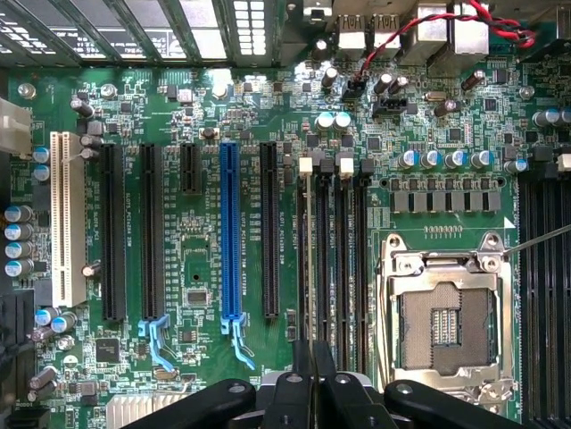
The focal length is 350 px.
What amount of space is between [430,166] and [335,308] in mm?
92

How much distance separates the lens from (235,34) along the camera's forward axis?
15.7 cm

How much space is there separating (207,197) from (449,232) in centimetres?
13.4

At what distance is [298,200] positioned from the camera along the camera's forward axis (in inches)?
7.46

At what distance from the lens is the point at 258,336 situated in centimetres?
18.9

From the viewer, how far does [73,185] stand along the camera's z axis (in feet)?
0.570

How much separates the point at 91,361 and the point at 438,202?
20.4 cm

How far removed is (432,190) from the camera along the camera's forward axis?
0.632 feet

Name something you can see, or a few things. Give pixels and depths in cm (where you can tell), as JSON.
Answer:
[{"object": "open socket", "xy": [443, 313], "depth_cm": 19.1}, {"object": "ram", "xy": [308, 259]}]

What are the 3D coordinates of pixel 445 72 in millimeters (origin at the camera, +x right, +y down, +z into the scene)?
(88, -80, 190)

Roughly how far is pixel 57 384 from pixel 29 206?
0.313ft

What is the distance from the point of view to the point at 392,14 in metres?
0.174

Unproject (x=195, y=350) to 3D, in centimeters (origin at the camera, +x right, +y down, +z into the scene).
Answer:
(-4.8, 7.1, 18.7)

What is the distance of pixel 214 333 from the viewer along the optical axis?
188 mm

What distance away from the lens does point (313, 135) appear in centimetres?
19.1
